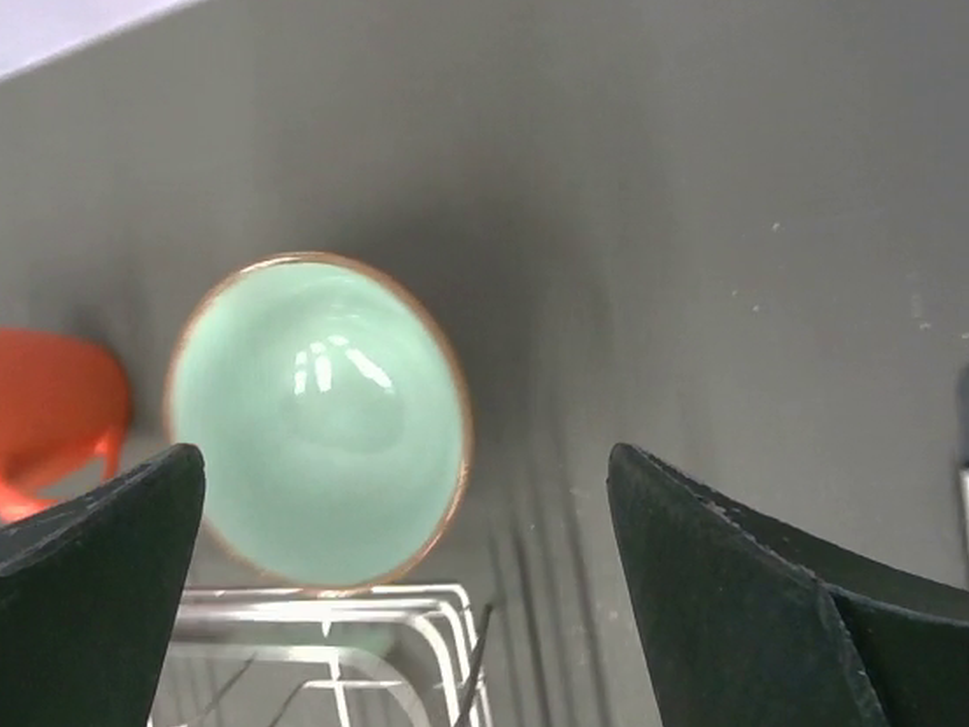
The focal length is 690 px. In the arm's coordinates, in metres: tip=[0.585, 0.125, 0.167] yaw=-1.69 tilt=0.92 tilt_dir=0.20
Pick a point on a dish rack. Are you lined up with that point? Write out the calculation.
Dish rack: at (284, 684)
Spot straight below the gripper: (534, 412)
Error right in the image ≈ -0.121 m
Error up in the image ≈ -0.135 m
Image right, in the arm's axes = (cos(yaw), sin(yaw)) = (cos(-1.69), sin(-1.69)) = (-0.119, -0.993)
Image up, in the arm's axes = (-sin(yaw), cos(yaw)) = (0.993, -0.119)
Move = error right * image right + error up * image up = -0.121 * (-0.119, -0.993) + (-0.135) * (0.993, -0.119) = (-0.120, 0.136) m
Target = tip + move = (0.585, 0.125) + (-0.120, 0.136) = (0.465, 0.261) m
Length of the move = sqrt((-0.120)^2 + 0.136^2) = 0.181 m
Lined up (within 0.02 m)? 0.181 >= 0.02, so no
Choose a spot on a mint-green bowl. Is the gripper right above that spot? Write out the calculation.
Mint-green bowl: at (314, 386)
Spot straight below the gripper: (534, 412)
Error right in the image ≈ -0.088 m
Error up in the image ≈ 0.009 m
Image right, in the arm's axes = (cos(yaw), sin(yaw)) = (cos(-1.69), sin(-1.69)) = (-0.119, -0.993)
Image up, in the arm's axes = (-sin(yaw), cos(yaw)) = (0.993, -0.119)
Move = error right * image right + error up * image up = -0.088 * (-0.119, -0.993) + 0.009 * (0.993, -0.119) = (0.019, 0.086) m
Target = tip + move = (0.585, 0.125) + (0.019, 0.086) = (0.604, 0.211) m
Length of the move = sqrt(0.019^2 + 0.086^2) = 0.088 m
Lined up (within 0.02 m)? 0.088 >= 0.02, so no
